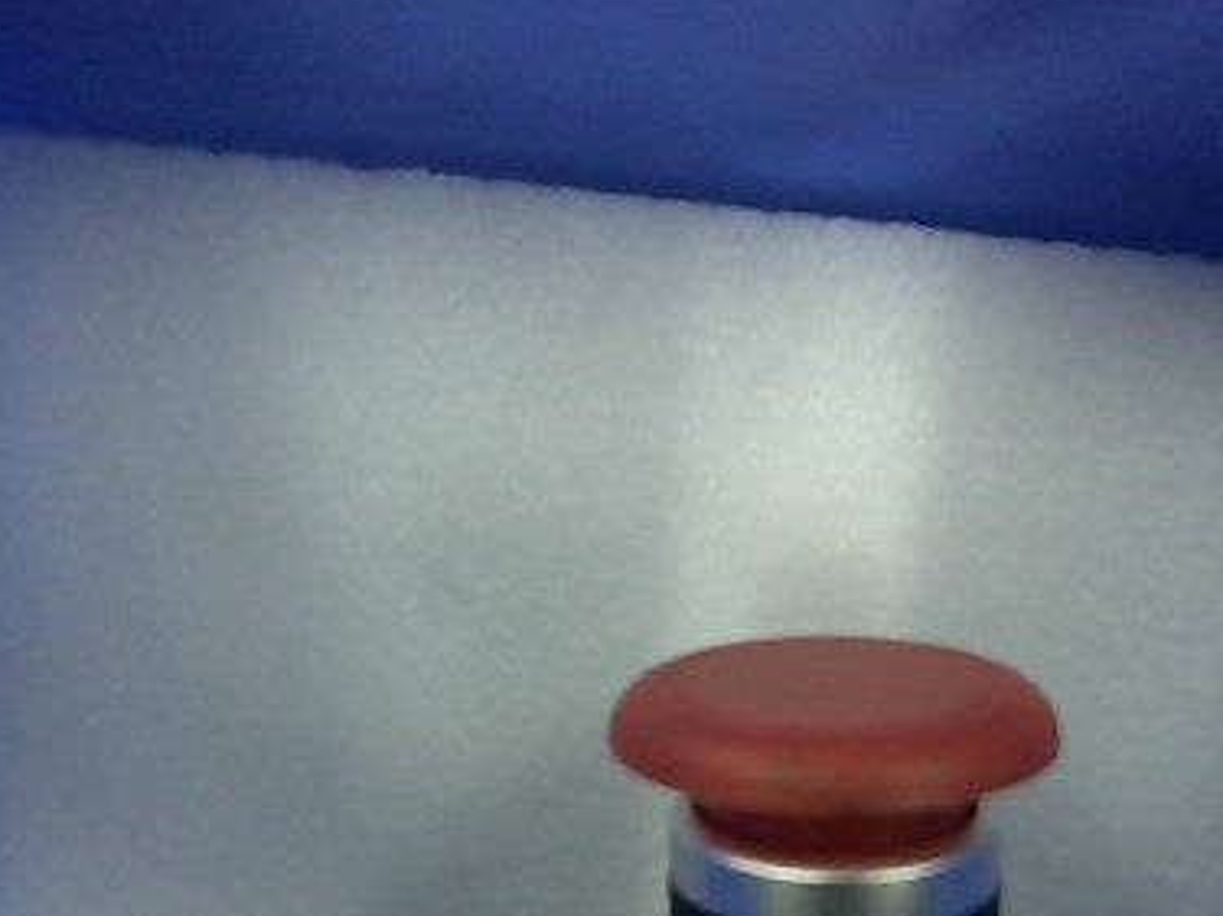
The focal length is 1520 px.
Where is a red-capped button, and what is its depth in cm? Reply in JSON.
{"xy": [816, 748], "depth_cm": 13.1}
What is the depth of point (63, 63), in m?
0.138
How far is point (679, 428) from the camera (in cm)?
15.5
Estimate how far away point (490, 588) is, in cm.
15.7
